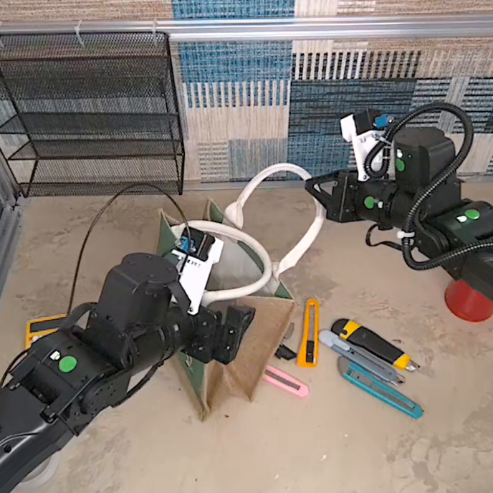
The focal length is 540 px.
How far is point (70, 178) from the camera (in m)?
1.250
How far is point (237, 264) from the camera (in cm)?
86.5
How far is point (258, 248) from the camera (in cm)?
81.2
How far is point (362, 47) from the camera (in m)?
1.016
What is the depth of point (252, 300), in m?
0.752
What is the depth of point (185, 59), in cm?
102.9
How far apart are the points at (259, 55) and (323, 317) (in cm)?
50.6
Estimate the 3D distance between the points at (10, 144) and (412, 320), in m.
0.905
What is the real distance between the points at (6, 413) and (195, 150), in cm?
81.1
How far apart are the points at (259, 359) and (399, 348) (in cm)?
28.1
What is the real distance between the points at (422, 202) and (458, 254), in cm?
6.9
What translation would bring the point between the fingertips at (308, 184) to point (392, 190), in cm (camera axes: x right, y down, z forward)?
9.2, 2.0, -11.8
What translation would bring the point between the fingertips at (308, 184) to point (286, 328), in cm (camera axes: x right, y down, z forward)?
-3.3, 21.0, -0.4
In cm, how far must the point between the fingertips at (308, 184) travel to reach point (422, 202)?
22.4
